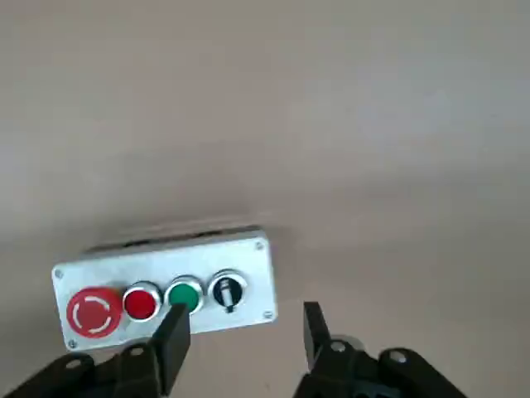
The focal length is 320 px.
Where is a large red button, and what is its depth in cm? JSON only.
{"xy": [94, 307], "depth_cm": 23.1}
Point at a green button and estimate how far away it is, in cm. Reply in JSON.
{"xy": [183, 293], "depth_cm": 24.4}
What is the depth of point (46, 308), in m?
0.32
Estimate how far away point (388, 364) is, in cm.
9.6
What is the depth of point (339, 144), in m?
0.32
